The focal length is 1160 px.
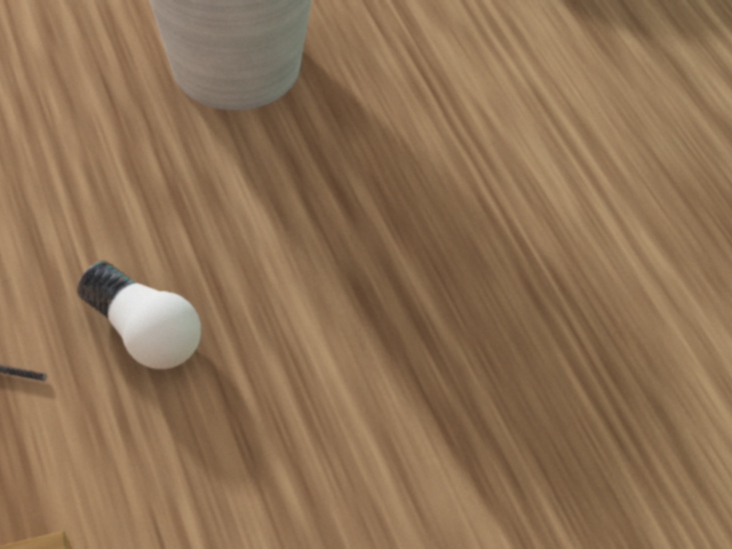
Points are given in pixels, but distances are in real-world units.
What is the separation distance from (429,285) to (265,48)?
0.117m

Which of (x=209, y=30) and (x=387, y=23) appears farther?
(x=387, y=23)

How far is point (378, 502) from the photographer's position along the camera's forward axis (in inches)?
15.66

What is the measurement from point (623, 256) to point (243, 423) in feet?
0.546

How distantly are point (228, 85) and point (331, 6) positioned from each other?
0.272ft

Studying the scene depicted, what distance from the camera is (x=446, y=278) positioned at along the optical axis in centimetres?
45.4

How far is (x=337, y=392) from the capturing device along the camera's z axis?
42.2cm

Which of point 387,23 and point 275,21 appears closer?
point 275,21

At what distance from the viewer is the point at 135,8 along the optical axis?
21.02 inches

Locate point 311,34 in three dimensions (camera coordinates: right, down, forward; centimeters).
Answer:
(-2.5, -10.9, 52.9)

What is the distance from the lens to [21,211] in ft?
1.522

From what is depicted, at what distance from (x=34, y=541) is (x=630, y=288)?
24.0 cm

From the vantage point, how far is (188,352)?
1.356 feet

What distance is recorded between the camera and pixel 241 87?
19.17 inches

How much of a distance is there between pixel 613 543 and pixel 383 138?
0.196 m

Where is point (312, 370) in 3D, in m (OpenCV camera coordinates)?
(-0.019, 0.035, 0.427)

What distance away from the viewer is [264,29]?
45.9 centimetres

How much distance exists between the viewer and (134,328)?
0.407 m

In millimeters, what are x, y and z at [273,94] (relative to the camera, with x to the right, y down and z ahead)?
(-39, -77, 500)

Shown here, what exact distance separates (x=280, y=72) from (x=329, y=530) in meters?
0.199
